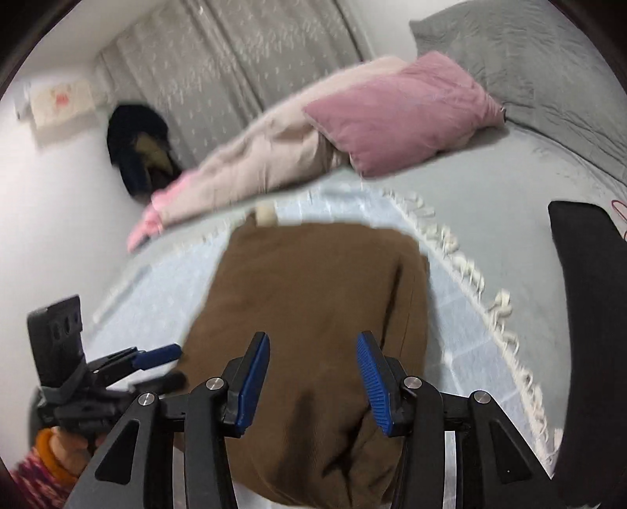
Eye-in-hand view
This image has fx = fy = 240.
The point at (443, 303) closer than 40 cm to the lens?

yes

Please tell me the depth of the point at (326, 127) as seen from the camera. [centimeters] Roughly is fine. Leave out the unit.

57

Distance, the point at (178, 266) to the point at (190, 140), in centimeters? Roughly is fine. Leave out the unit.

179

